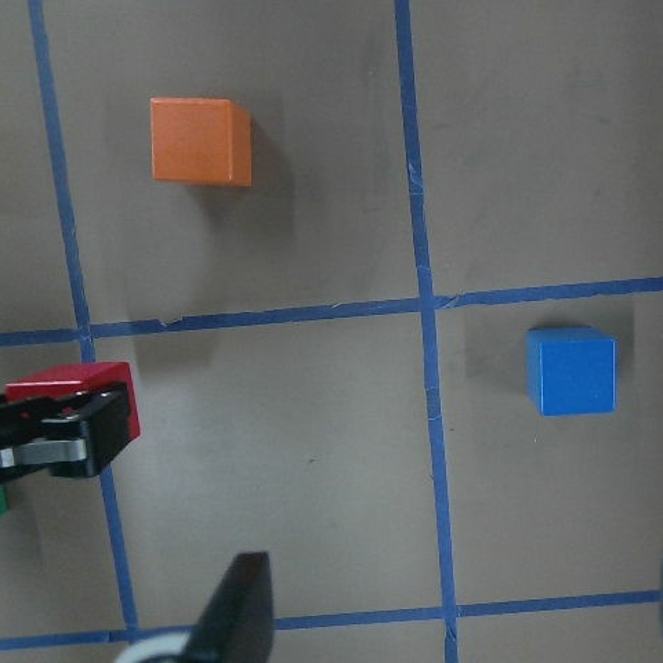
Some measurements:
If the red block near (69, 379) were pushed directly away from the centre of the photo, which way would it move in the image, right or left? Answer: left
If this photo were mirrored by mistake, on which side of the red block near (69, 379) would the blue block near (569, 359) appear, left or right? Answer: left
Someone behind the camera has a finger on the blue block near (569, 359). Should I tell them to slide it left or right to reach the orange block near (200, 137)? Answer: left
